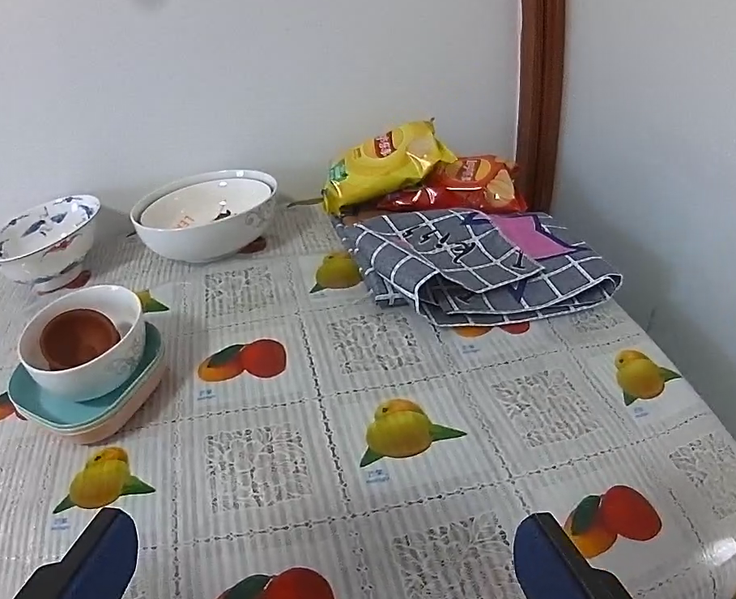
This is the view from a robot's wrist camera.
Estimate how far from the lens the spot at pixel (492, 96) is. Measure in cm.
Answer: 76.9 cm from the camera.
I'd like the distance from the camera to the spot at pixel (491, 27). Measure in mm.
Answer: About 705 mm.
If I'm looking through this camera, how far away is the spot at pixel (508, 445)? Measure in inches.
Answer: Roughly 14.4 in from the viewpoint.
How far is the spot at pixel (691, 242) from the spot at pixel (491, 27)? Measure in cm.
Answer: Roughly 44.4 cm.
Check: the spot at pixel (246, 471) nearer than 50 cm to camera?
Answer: Yep
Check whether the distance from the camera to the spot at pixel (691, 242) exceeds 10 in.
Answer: Yep
